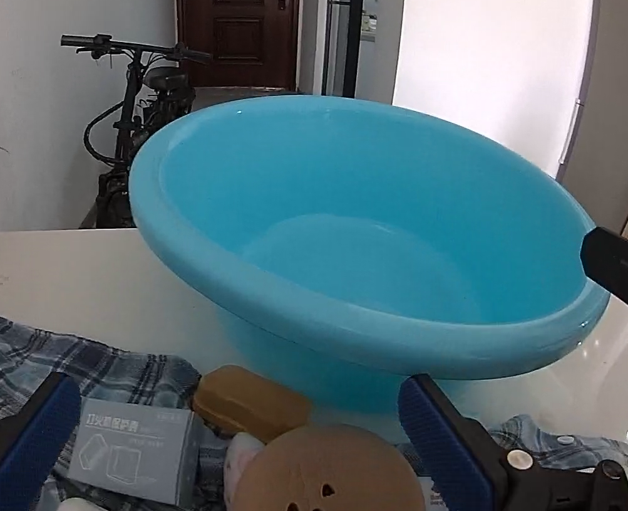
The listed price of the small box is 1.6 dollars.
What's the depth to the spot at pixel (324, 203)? 35.7 cm
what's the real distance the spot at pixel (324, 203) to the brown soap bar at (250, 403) 22.1 cm
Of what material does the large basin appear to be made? Smooth, glossy plastic
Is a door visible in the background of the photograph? Yes, a door is visible in the background.
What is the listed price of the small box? 1.6 dollars
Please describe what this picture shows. A large blue basin sits on a pale surface beside plaid cloth, a small grey box and brown objects, with a two-wheeled vehicle with handlebars standing behind.
